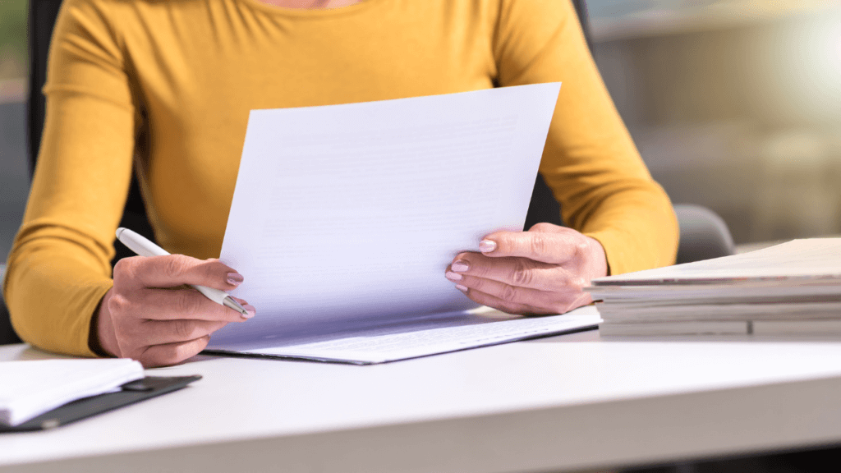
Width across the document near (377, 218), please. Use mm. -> About 216 mm.
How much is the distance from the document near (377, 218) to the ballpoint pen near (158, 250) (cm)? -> Estimated: 17.9 cm.
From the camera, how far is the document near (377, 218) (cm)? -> 83.8 cm, roughly.
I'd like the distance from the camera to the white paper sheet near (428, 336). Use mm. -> Looks like 857 mm.
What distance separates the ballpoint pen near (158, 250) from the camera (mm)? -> Roughly 863 mm from the viewpoint.
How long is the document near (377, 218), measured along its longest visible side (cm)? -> around 33.2 cm
